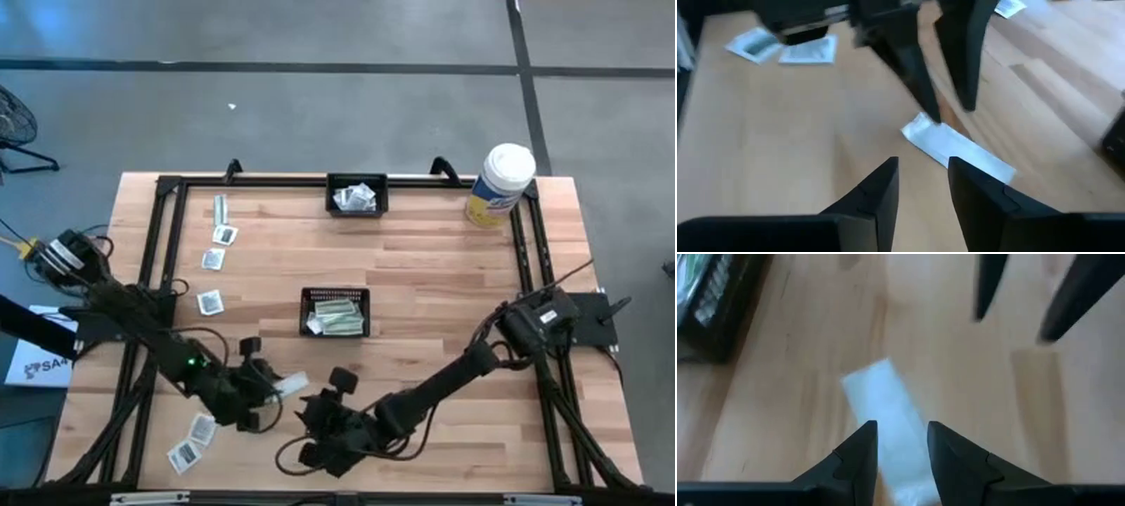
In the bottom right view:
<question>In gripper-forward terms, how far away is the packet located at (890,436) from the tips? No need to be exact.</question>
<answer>About 2 centimetres along the axis.</answer>
